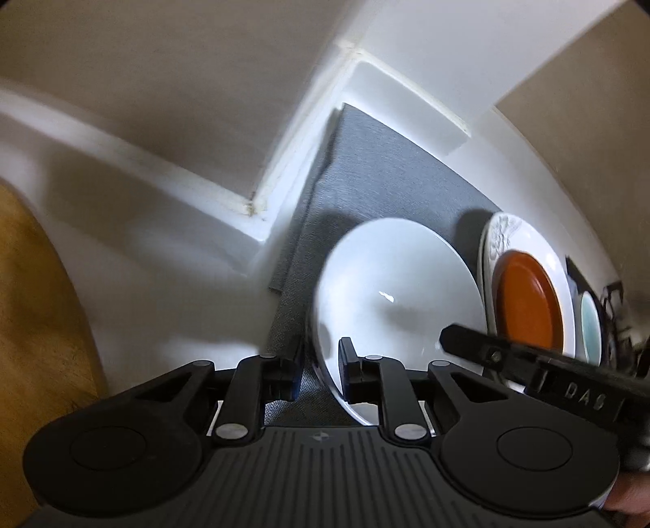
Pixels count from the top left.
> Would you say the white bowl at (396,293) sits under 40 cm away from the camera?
yes
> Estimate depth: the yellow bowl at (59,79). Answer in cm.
This photo doesn't show any yellow bowl.
